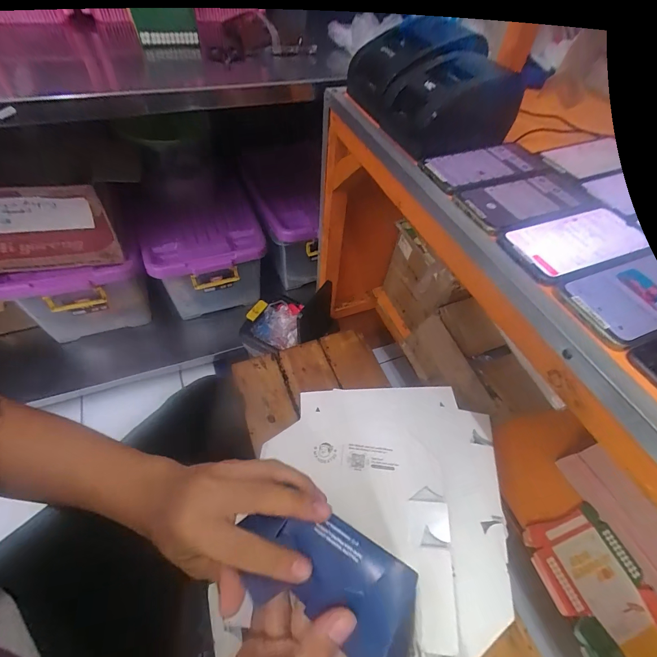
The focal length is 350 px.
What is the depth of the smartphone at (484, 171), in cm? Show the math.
Edge pixels: (430, 178), (538, 157)
Physical size across the view ~ 14.8 cm
Size in pixels = sqrt((538 - 430)**2 + (178 - 157)**2) = 110 px
Distance = focal length * physical size / size in pixels = 350 * 14.8 / 110 = 47.1 cm
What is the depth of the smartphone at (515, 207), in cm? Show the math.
Edge pixels: (469, 215), (581, 187)
Physical size across the view ~ 14.2 cm
Size in pixels = sqrt((581 - 469)**2 + (215 - 187)**2) = 115 px
Distance = focal length * physical size / size in pixels = 350 * 14.2 / 115 = 43.2 cm
